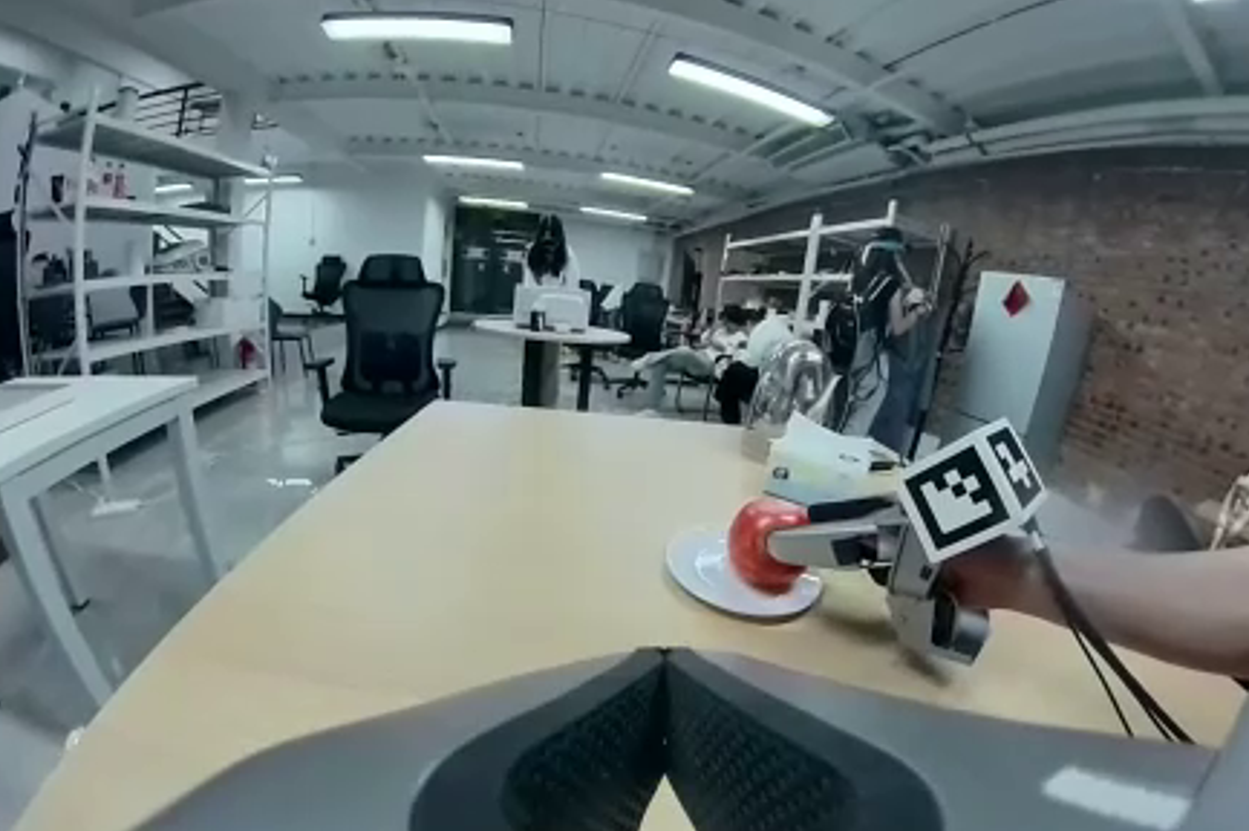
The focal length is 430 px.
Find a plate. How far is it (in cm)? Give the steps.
Pixel: (696, 555)
Edge pixels: (667, 546), (806, 611)
Size in pixels = √((806 - 667)² + (611 - 546)²) = 153 px
True size ≈ 13.9 cm
Depth = focal length · true size / size in pixels = 430 · 13.9 / 153 = 39.1 cm
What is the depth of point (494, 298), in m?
5.189
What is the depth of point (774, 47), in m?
1.870
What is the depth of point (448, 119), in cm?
345.5
